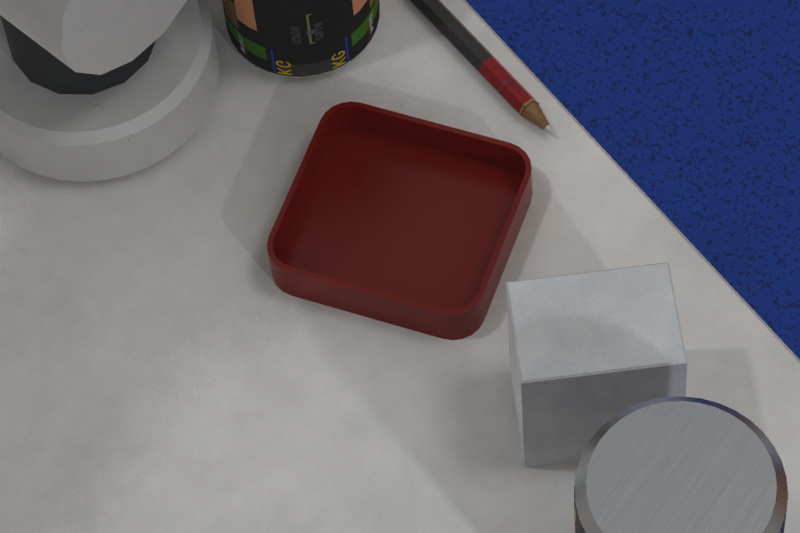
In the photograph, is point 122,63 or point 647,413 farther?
point 122,63

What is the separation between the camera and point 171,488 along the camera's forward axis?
117.1 centimetres

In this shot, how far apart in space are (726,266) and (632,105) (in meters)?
0.141

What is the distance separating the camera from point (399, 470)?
46.03 inches

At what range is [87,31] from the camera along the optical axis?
1.157 meters

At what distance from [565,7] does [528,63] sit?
0.174 feet

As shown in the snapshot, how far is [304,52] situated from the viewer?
124.8 cm

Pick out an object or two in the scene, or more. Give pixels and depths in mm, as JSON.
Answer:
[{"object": "box", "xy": [590, 353], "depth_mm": 1113}]

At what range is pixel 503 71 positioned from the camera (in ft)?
4.112

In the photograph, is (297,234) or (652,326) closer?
(652,326)

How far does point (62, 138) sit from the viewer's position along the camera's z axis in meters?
1.219

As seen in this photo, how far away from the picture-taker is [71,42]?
115.3 cm

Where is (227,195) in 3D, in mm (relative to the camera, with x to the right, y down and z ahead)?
(-71, -30, 1240)

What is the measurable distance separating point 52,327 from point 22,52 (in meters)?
0.113

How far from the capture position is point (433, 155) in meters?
1.241

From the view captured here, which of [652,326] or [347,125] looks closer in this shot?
[652,326]

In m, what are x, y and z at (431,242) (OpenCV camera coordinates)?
(0.013, -0.010, 1.219)

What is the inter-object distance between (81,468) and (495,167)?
8.36 inches
